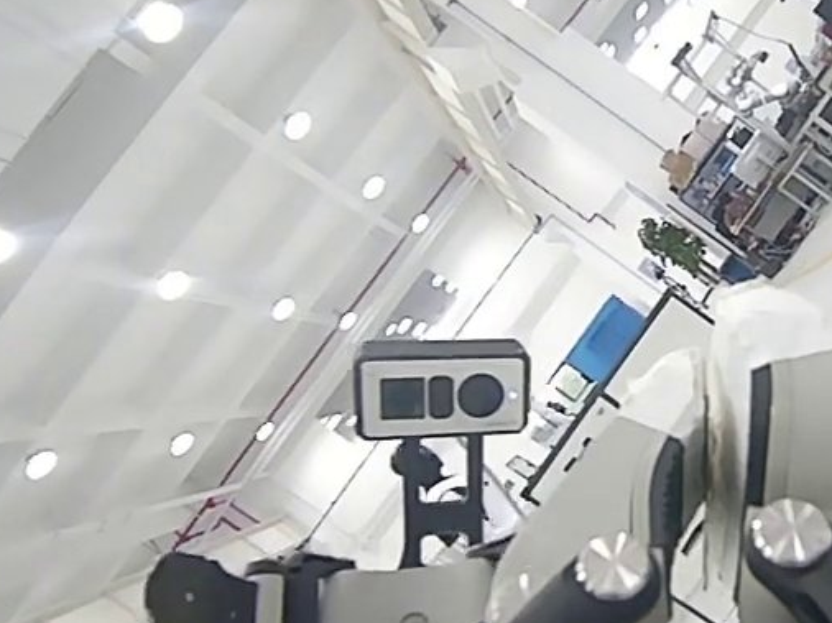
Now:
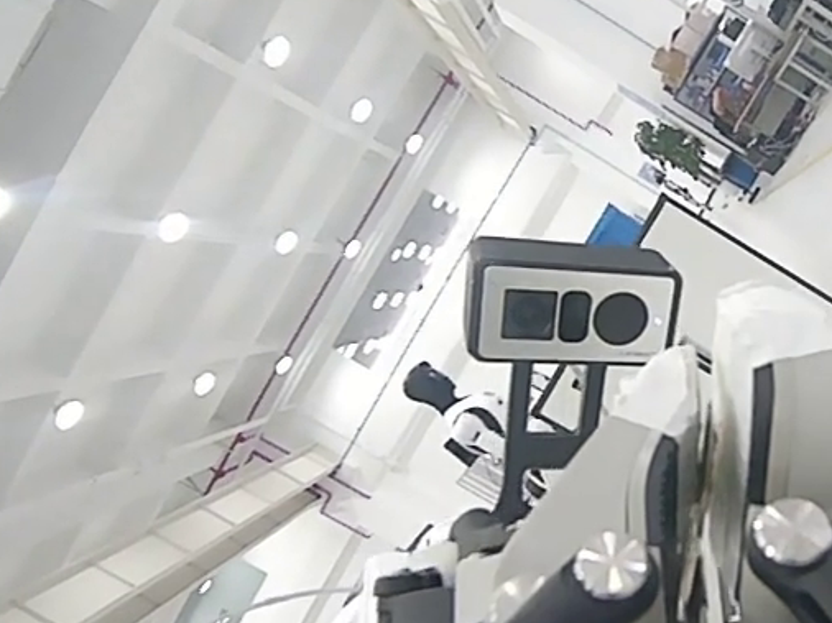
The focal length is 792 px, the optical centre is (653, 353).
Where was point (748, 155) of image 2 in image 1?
[748, 258]
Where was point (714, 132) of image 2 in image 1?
[716, 233]
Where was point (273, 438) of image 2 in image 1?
[244, 505]
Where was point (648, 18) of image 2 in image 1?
[660, 122]
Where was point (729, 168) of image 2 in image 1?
[727, 269]
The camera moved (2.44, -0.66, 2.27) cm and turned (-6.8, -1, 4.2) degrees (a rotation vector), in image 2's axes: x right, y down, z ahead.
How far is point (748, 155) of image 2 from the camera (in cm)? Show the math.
In image 1: (748, 258)
Lens distortion: small
With the camera's turn undone = (748, 258) rotated by (6.8, 1, -4.2) degrees = (753, 153)
Disparity in x = 753 - 748 = 5 px, too small to triangulate
Depth ≈ 657.7 cm
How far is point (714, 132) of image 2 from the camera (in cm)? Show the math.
In image 1: (716, 233)
Lens distortion: small
With the camera's turn undone = (716, 233) rotated by (6.8, 1, -4.2) degrees = (719, 129)
Disparity in x = 719 - 714 = 5 px, too small to triangulate
Depth ≈ 649.0 cm
